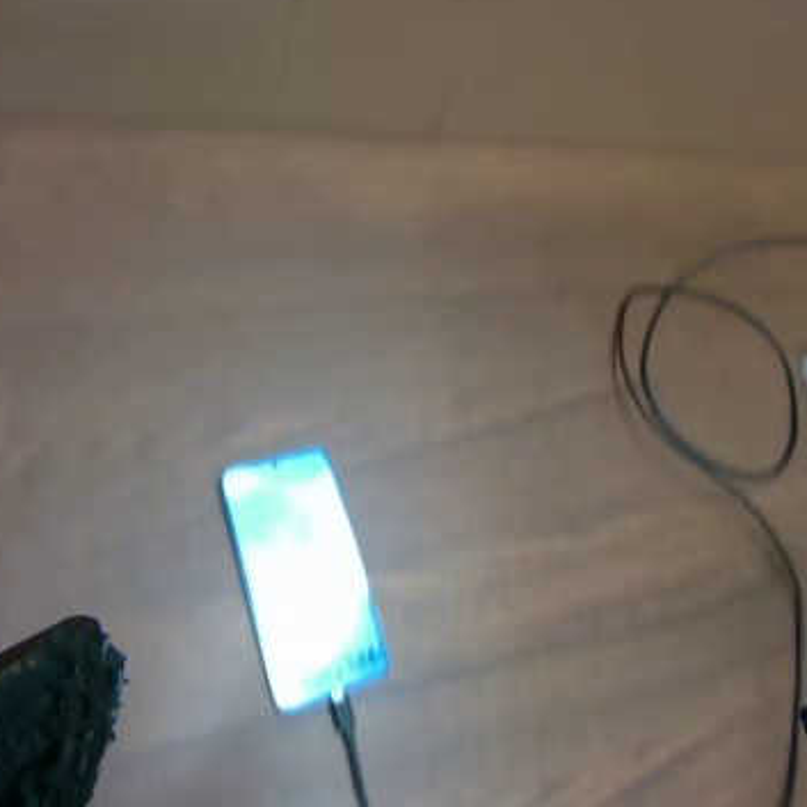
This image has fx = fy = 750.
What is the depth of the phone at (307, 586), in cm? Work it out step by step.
Physical size: about 15.8 cm
Opposite edges: (275, 458), (334, 693)
Size in pixels = sqrt((334 - 275)^2 + (693 - 458)^2) = 242 px
Distance from the camera = focal length * physical size / size in pixels = 750 * 15.8 / 242 = 49.0 cm
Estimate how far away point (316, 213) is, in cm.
60.7
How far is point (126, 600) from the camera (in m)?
0.451
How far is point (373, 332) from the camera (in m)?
0.584
